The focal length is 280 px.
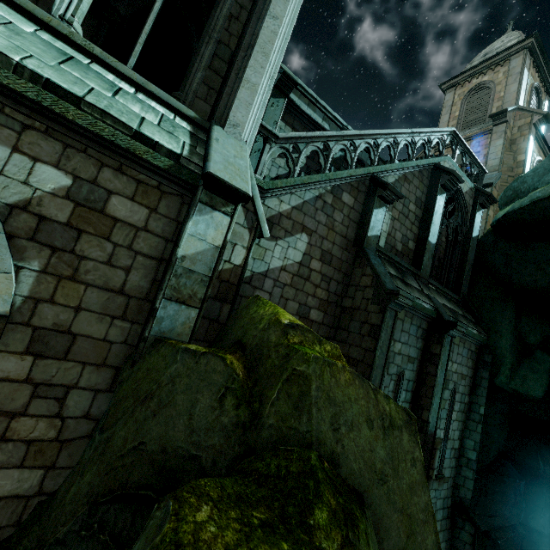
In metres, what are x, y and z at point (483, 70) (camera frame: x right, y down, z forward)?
(14.79, -14.55, 19.52)

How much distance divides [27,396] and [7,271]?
5.11 ft

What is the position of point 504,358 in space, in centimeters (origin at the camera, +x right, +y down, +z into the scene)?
(879, 322, 1055)

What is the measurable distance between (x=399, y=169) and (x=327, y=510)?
10009mm

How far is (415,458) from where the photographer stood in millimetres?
3156

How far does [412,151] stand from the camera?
32.7ft

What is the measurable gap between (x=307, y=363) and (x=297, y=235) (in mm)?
4776

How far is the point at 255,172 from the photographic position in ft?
21.4

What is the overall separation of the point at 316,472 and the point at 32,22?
6.46 meters

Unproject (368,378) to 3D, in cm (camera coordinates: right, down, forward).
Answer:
(224, 249, 662)

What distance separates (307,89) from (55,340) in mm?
10890

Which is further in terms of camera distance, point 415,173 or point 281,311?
point 415,173

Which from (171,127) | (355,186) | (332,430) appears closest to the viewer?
(332,430)

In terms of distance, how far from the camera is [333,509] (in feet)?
6.65

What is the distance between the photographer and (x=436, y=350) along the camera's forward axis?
28.0 ft

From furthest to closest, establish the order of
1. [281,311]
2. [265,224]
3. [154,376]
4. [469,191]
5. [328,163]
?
[469,191] > [328,163] > [265,224] > [281,311] > [154,376]

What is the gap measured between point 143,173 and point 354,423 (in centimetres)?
427

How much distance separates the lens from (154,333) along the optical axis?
386 centimetres

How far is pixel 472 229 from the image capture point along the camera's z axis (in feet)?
39.3

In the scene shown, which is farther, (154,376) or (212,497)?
(154,376)

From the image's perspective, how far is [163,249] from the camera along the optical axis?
423 centimetres

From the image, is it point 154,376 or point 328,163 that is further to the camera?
point 328,163

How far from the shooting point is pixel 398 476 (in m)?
2.89
